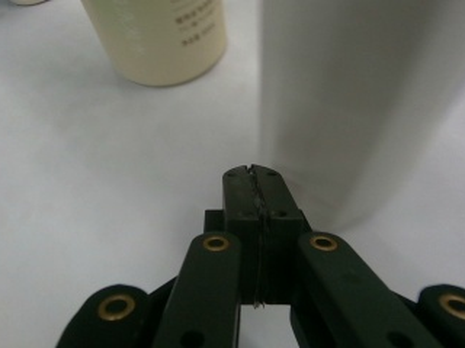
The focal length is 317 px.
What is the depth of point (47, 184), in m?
0.166
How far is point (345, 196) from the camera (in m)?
0.139
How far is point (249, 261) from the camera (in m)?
0.080
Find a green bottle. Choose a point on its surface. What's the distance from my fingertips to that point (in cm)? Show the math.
Where the fingertips would meet: at (246, 192), depth: about 11.2 cm
Green bottle: at (162, 37), depth: about 16.4 cm
Ahead = object depth - fingertip depth = 16.4 - 11.2 = 5.2 cm
Right of the fingertips: about -4.0 cm
Down from the fingertips: about -7.8 cm
Distance = sqrt(ahead^2 + right^2 + down^2) = sqrt(5.2^2 + (-4.0)^2 + (-7.8)^2) = 10.2 cm
